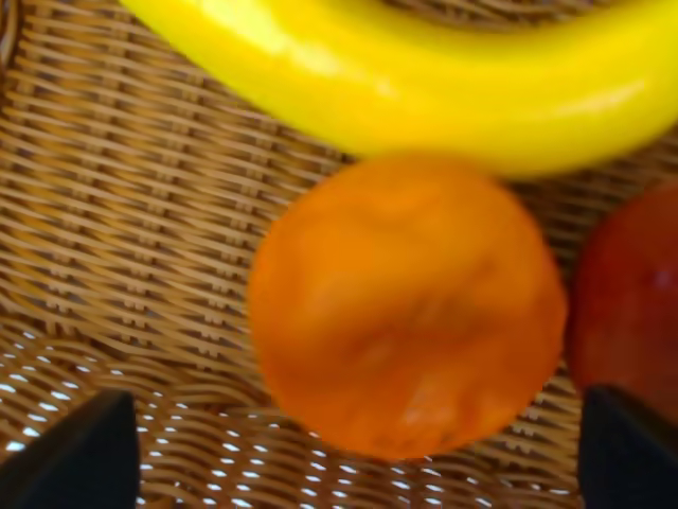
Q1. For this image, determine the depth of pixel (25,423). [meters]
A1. 0.184 m.

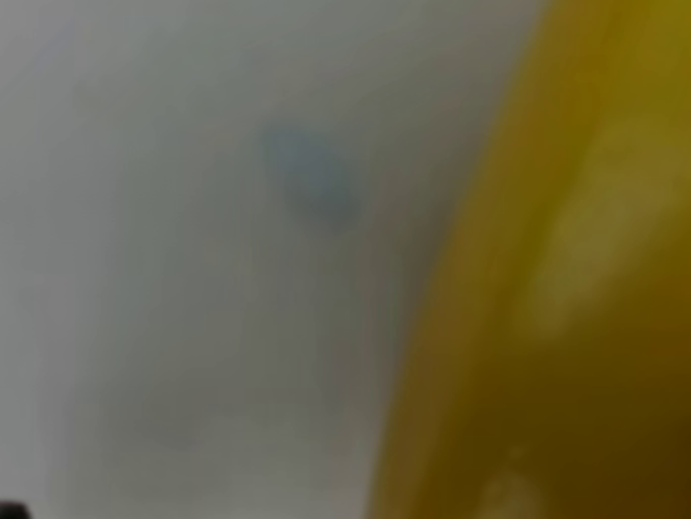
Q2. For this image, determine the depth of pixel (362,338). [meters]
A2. 0.125 m.

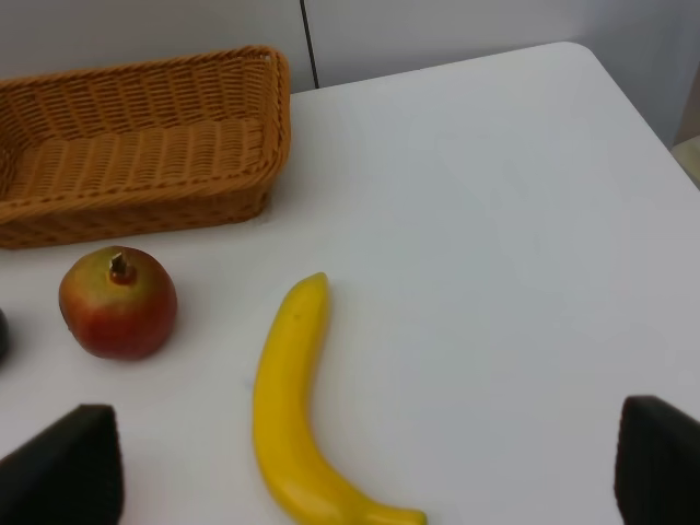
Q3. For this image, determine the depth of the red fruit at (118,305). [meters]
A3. 0.412 m.

